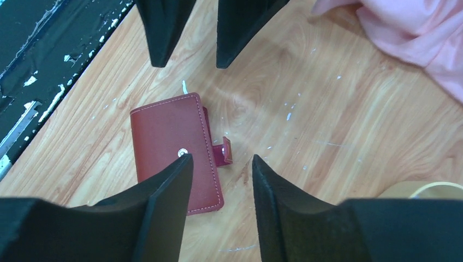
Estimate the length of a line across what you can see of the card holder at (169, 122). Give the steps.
Real size ≈ 8.8 cm
Opposite edges: (135, 161), (231, 148)
Size in the image = √((231 − 135)² + (161 − 148)²) = 97 px
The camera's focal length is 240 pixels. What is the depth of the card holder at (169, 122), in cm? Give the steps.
Depth = focal length × real size ÷ size in the image = 240 × 8.8 ÷ 97 = 21.8 cm
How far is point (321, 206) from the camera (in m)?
0.069
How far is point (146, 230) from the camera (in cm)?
7.1
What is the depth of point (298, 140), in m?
0.239
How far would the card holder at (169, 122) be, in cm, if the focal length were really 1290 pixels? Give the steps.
Depth = focal length × real size ÷ size in the image = 1290 × 8.8 ÷ 97 = 117.0 cm
